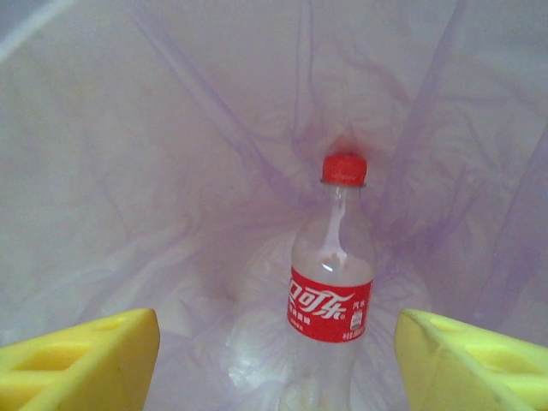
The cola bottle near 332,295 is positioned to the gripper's right.
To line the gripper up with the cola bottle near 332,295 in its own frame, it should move 3.9 centimetres right and 8.5 centimetres down.
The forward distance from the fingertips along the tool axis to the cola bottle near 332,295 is 10.8 centimetres.
